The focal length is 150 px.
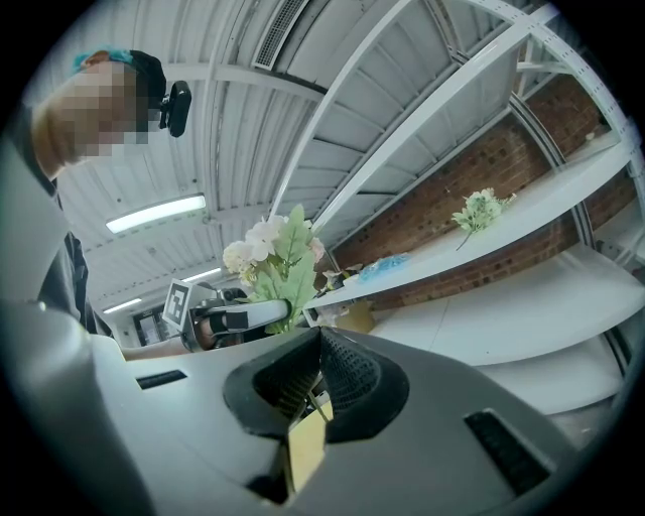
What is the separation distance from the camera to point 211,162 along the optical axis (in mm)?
1390

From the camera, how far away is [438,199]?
0.836 meters

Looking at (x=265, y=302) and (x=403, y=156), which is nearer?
(x=265, y=302)

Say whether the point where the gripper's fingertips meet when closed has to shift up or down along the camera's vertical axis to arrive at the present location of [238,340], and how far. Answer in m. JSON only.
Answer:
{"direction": "down", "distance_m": 0.062}

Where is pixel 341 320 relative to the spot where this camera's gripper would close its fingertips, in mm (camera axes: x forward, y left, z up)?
(888, -135, -396)

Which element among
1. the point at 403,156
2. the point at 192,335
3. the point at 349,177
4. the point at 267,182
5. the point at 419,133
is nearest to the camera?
the point at 192,335

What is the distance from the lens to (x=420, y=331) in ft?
2.428

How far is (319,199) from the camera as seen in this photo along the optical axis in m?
1.454

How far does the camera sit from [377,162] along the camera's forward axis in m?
0.478

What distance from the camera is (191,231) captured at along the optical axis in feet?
7.382

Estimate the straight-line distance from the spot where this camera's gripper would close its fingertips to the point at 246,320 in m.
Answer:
0.094

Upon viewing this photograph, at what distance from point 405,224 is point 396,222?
7.6 centimetres

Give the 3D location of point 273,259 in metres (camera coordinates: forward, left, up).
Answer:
(0.182, 0.060, -0.004)

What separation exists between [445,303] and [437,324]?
233 millimetres

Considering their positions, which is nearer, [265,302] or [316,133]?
[265,302]

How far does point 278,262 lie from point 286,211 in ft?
4.192

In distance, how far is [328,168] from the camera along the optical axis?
1069mm

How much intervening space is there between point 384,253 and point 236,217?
2.412 meters

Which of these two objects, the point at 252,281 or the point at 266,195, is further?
the point at 266,195

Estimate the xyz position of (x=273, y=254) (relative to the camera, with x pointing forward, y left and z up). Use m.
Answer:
(0.177, 0.059, 0.002)

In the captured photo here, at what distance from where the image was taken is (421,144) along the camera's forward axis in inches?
19.38

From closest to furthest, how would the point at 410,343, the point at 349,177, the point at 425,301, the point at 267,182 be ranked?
1. the point at 410,343
2. the point at 425,301
3. the point at 349,177
4. the point at 267,182

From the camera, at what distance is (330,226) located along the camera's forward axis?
95.7 cm

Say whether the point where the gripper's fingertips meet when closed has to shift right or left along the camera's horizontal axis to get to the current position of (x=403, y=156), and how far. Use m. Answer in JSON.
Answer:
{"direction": "right", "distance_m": 0.358}

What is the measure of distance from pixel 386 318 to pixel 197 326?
1306 mm

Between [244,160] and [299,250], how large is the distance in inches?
84.57

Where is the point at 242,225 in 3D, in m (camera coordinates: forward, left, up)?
(3.006, 1.719, 0.659)
